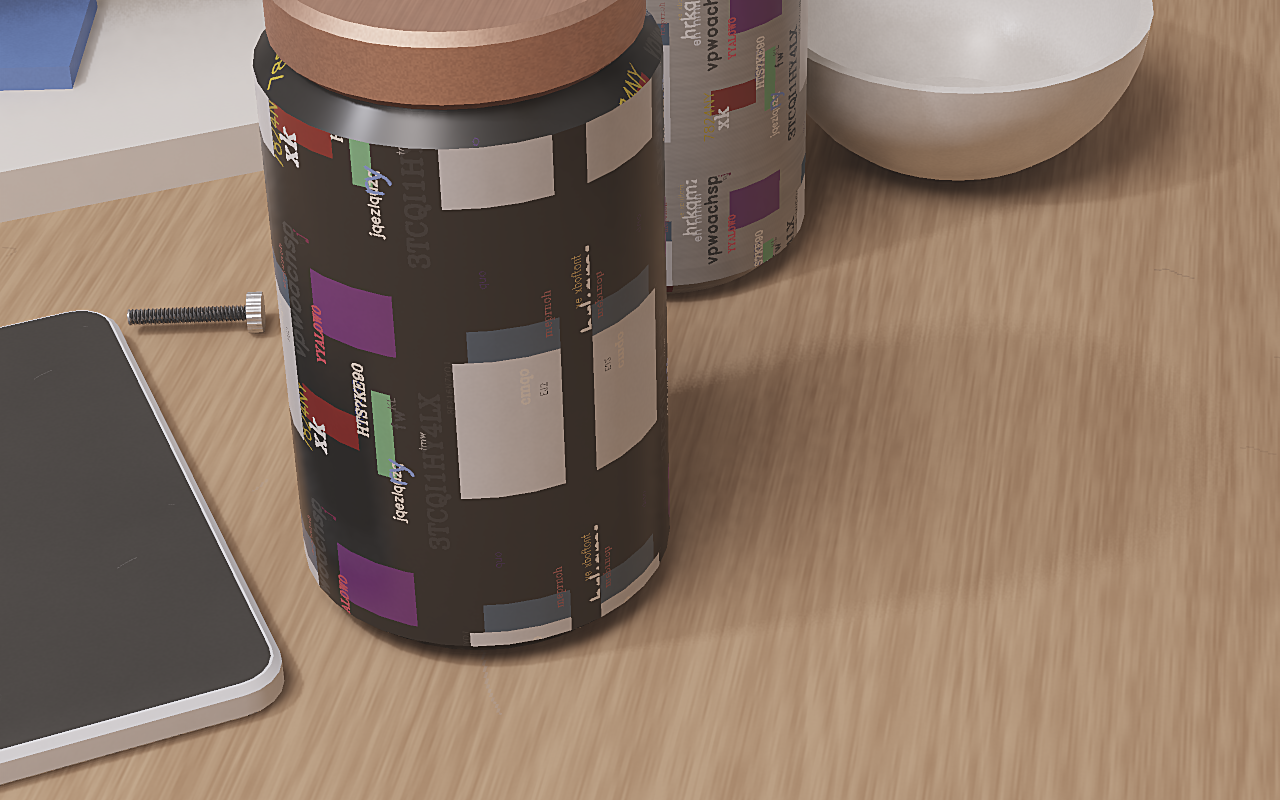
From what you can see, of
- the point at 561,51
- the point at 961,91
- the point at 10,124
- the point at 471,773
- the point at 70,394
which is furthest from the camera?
the point at 10,124

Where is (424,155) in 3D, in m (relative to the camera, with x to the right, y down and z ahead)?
(-0.037, -0.042, 0.484)

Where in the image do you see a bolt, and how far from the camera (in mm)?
(206,314), 647 mm

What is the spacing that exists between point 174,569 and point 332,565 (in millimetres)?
35

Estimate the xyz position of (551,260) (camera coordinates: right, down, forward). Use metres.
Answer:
(-0.016, -0.025, 0.501)

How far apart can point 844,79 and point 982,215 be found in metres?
0.05

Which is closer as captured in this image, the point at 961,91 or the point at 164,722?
the point at 164,722

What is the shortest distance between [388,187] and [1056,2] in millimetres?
293

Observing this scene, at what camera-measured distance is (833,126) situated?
0.69 m

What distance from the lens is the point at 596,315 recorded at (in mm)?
514

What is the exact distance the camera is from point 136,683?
53.5cm

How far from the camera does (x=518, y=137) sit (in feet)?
1.59

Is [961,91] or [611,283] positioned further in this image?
[961,91]

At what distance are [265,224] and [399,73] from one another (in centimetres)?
21.8

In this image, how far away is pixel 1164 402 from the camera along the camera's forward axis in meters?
0.62

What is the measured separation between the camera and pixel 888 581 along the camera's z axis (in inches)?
22.46

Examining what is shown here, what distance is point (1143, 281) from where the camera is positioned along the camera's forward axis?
662mm

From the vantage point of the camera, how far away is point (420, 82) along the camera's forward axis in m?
0.48
